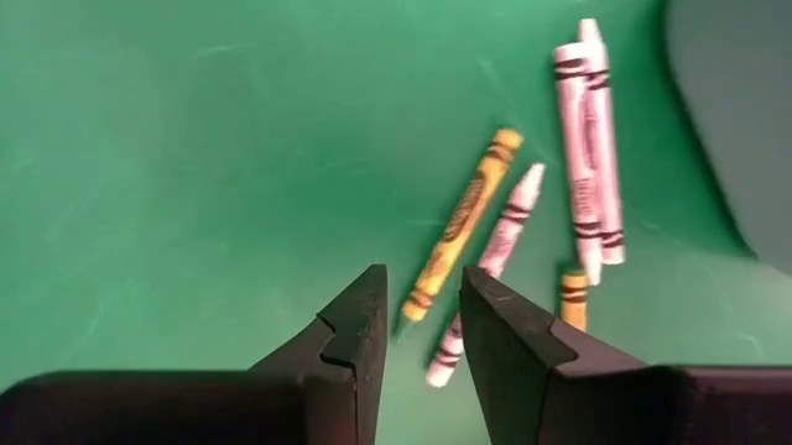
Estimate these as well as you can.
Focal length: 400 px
> Starting from the middle of the photo, should the arm slide right or left to touch the white crayon at (571, 53)?
right
> If the left and right halves of the photo were swapped, would the white crayon at (571, 53) end up in the left half?
yes
